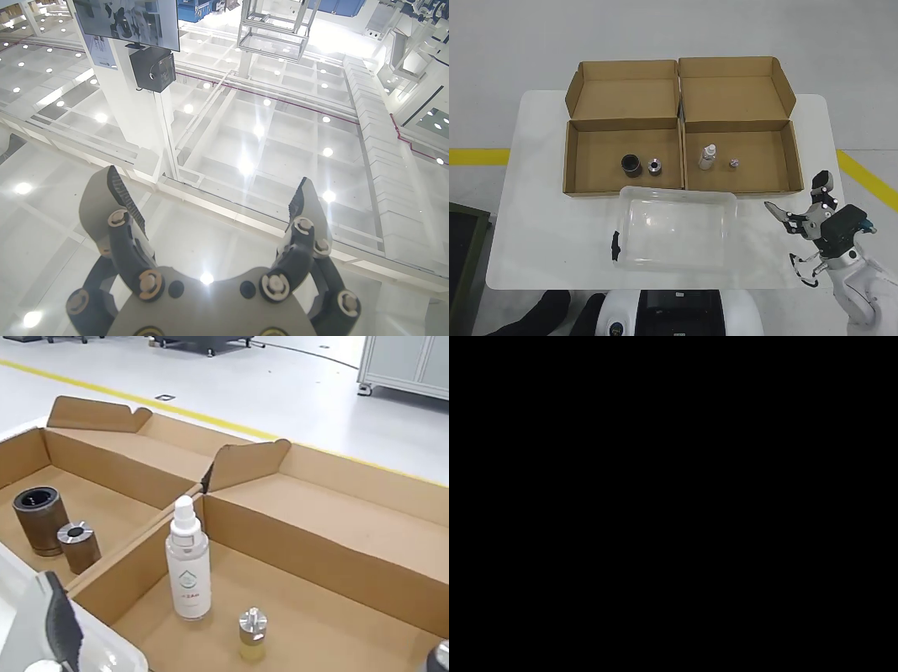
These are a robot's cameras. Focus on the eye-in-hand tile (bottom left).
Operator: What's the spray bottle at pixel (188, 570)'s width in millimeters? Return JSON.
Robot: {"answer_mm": 39}
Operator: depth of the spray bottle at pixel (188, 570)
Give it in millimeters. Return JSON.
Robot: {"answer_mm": 346}
